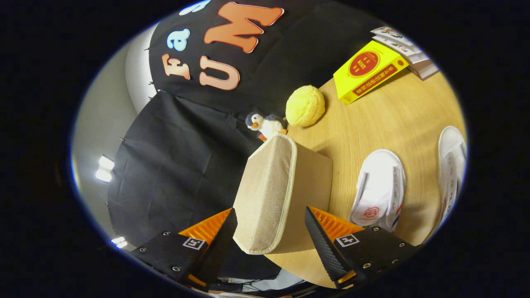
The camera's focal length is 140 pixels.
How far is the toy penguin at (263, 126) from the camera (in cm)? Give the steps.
True size ≈ 19.6 cm
Edges: (246, 124), (287, 130)
Apparent size = √((287 − 246)² + (130 − 124)²) = 41 px
Depth = focal length × true size / apparent size = 140 × 19.6 / 41 = 66.9 cm
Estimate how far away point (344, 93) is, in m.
0.296
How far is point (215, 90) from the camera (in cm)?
77.6
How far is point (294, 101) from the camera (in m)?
0.408
